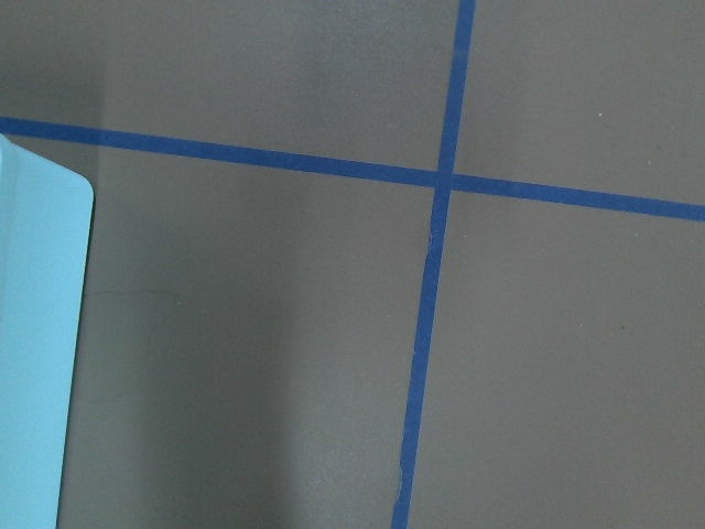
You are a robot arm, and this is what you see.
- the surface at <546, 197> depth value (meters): 0.332
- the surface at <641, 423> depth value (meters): 0.341
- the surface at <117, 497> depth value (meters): 0.327
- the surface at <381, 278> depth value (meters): 0.329
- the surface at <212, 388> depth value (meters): 0.327
